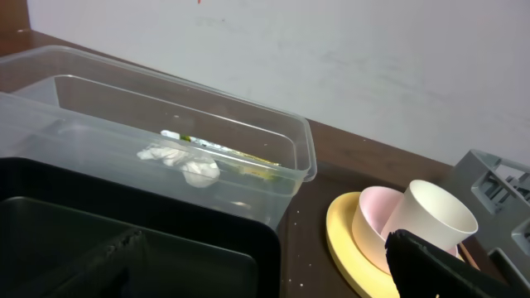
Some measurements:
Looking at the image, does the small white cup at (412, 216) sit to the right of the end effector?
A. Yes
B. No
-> A
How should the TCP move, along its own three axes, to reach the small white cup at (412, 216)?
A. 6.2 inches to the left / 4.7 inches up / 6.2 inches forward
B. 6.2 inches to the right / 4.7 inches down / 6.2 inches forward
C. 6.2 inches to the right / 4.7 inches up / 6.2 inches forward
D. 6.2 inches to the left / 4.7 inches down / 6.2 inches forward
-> B
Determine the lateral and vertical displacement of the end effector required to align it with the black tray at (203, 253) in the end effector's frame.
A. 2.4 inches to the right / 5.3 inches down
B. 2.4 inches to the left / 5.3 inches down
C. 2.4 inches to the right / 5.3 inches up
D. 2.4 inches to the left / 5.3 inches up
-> B
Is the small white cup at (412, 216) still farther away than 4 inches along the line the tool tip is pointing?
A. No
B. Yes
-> B
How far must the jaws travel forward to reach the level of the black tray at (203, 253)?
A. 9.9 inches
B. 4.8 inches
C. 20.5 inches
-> B
